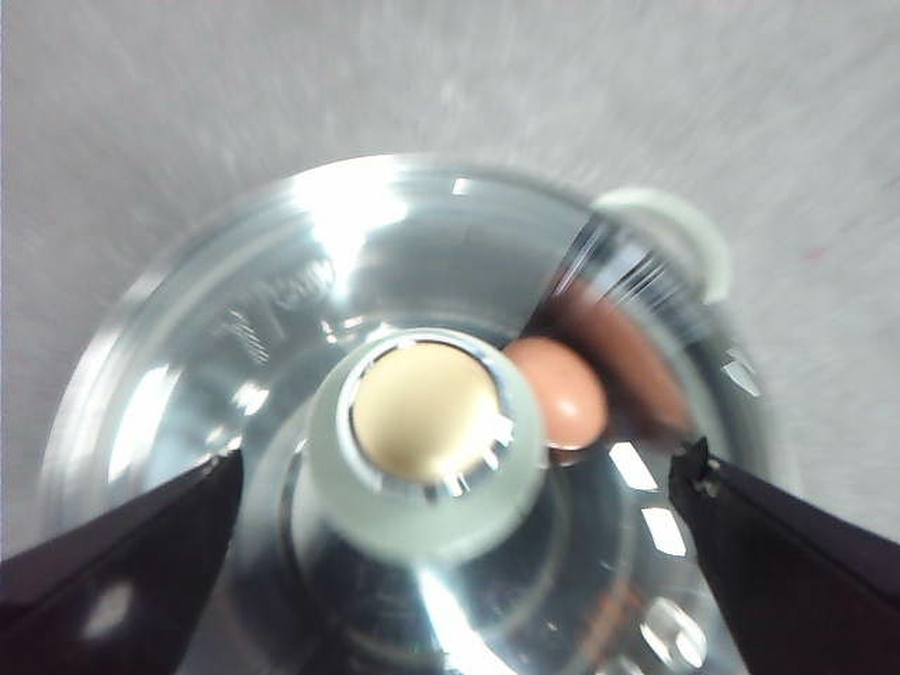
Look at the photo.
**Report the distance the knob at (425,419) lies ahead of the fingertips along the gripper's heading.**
40 mm

